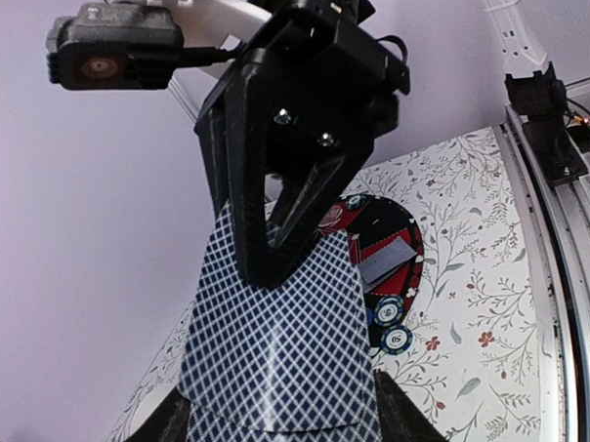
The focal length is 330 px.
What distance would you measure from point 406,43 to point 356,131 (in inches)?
24.53

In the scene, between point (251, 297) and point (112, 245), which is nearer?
point (251, 297)

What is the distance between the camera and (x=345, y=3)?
151mm

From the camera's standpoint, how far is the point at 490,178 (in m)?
0.48

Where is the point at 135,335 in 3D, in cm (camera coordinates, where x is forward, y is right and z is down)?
(63.4, -34.4, 24.7)

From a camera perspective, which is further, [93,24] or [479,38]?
[479,38]

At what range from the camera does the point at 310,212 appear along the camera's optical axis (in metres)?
0.13

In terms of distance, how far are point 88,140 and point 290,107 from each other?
2.325ft

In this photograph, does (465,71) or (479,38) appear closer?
(479,38)

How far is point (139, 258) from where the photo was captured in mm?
688

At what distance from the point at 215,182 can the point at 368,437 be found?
111mm

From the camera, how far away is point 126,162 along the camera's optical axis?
70.9cm

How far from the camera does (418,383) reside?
12.26 inches

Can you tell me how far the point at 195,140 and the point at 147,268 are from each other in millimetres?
397

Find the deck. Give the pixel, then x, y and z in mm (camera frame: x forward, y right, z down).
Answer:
[279, 372], at (91, -4, 44)

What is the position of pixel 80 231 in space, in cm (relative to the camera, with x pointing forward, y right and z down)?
(59.0, -44.2, 2.3)

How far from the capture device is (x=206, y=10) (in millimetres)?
121

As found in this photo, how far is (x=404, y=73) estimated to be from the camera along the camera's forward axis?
125mm
